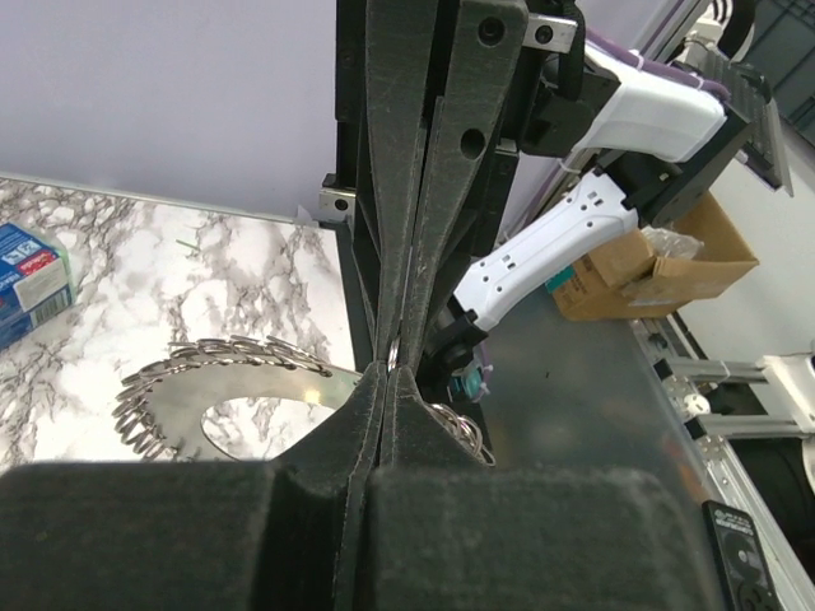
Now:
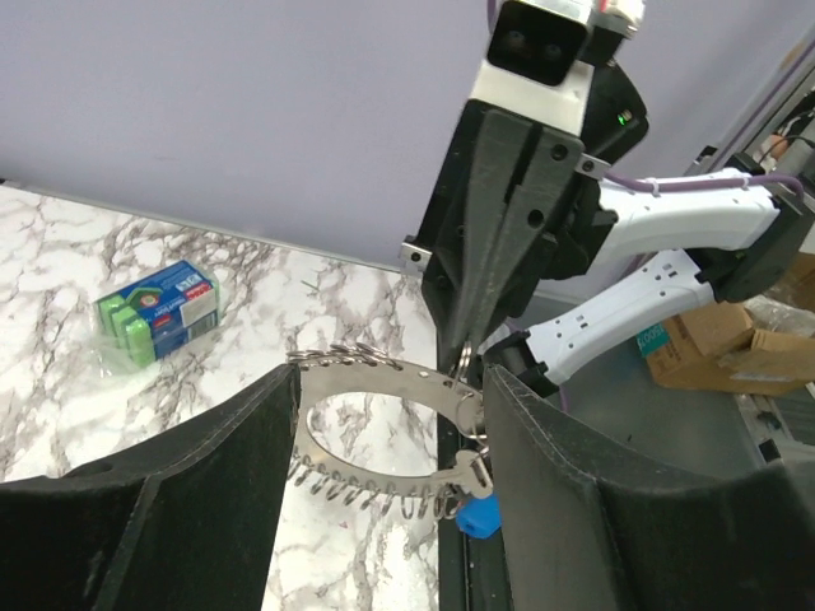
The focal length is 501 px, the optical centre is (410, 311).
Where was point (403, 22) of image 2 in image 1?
out of view
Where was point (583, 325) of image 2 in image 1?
[511, 265]
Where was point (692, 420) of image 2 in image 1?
[597, 349]
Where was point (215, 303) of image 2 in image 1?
[65, 276]
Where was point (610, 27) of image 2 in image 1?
moved
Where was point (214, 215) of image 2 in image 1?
[45, 163]
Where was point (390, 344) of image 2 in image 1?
[294, 305]
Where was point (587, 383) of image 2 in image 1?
[502, 325]
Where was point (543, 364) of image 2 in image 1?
[471, 312]
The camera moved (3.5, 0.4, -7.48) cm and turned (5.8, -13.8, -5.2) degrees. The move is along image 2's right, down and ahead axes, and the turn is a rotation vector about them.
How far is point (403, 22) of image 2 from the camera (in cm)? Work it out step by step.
Match in image 1: out of view, so can't triangulate
Depth ~ 60.3 cm
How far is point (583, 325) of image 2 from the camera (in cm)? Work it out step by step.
Match in image 1: (511, 265)
Lens distortion: small
With the camera's turn undone = (511, 265) rotated by (-5.8, 13.8, 5.2) degrees = (647, 330)
Disparity in x = 647 - 583 = 64 px
Pixels from centre = 647 - 410 = 237 px
Depth = (focal length * move right - pixels from centre * move ahead) / disparity = (501 * 3.5 - 237 * (-7.48)) / 64 = (1753.5 - (-1772.76)) / 64 = 3526.26 / 64 = 55.1 cm
